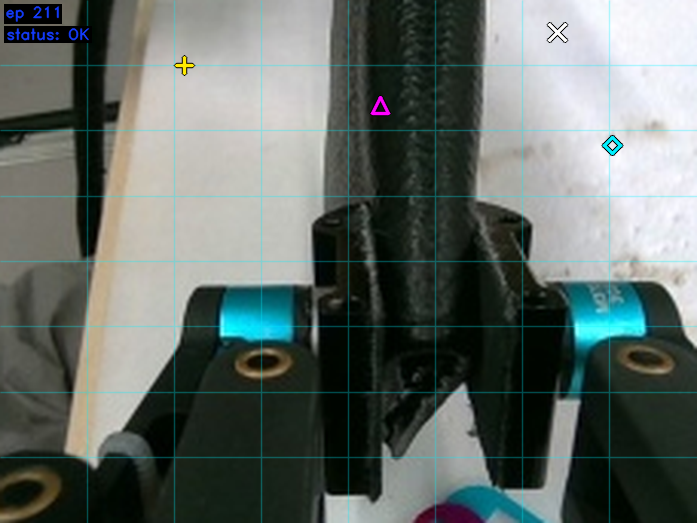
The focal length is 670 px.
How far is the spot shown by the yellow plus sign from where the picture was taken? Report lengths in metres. 0.338 meters
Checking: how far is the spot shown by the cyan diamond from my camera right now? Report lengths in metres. 0.251 meters
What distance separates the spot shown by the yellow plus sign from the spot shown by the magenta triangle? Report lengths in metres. 0.248 meters
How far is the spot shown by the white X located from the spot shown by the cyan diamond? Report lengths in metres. 0.087 meters
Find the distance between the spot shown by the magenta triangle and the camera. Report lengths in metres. 0.116 meters
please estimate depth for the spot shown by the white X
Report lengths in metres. 0.311 meters
